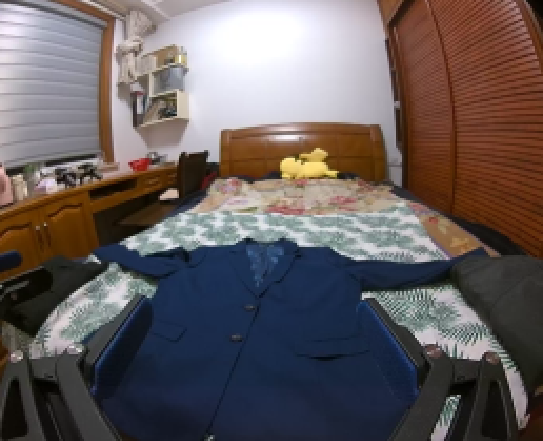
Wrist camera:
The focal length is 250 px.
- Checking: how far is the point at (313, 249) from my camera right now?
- The point at (313, 249) sits about 70.0 centimeters away.
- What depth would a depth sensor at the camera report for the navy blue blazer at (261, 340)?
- Around 35.9 centimeters.
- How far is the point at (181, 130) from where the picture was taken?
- Somewhere near 224.4 centimeters.
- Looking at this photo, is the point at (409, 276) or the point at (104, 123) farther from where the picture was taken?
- The more distant is the point at (104, 123).
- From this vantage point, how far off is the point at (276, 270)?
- 62.0 centimeters or so.
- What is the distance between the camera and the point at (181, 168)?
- Close to 150.0 centimeters.
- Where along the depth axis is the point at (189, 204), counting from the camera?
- It's roughly 148.4 centimeters from the lens.
